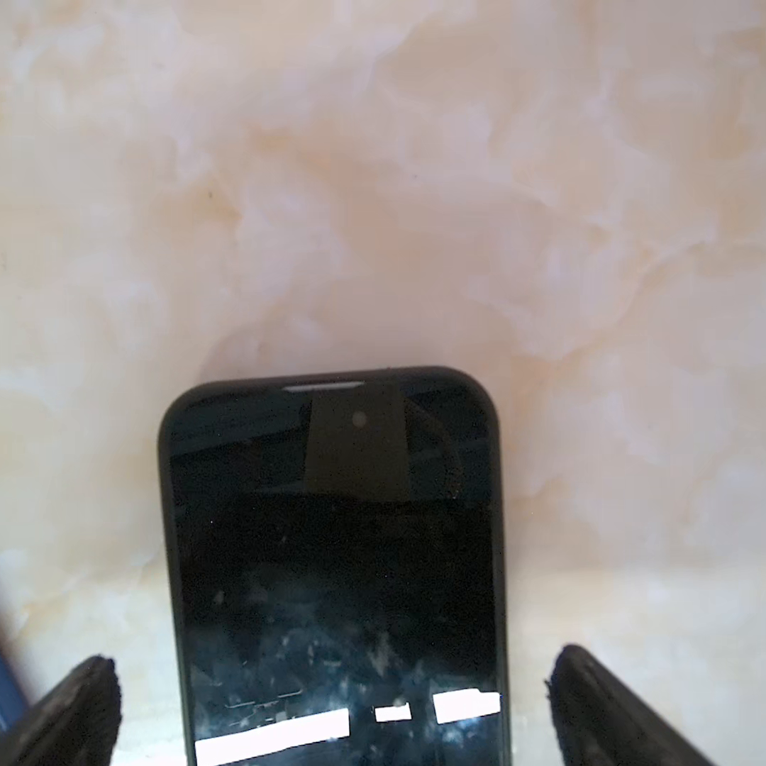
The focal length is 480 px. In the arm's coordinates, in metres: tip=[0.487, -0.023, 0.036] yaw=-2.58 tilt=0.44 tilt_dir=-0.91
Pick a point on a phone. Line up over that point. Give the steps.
Phone: at (335, 506)
Spot straight below the gripper: (329, 638)
Gap right in the image ≈ 0.002 m
Gap up in the image ≈ 0.029 m
Image right, in the arm's axes = (cos(yaw), sin(yaw)) = (cos(-2.58), sin(-2.58)) = (-0.846, -0.533)
Image up, in the arm's axes = (-sin(yaw), cos(yaw)) = (0.533, -0.846)
Move = gap right × image right + gap up × image up = 0.002 × (-0.846, -0.533) + 0.029 × (0.533, -0.846) = (0.014, -0.026) m
Goal = tip + move = (0.487, -0.023) + (0.014, -0.026) = (0.501, -0.049) m
Length of the move = √(0.014² + (-0.026)²) = 0.030 m
Lined up before moving (within 0.02 m)? 0.030 ≥ 0.02, so no
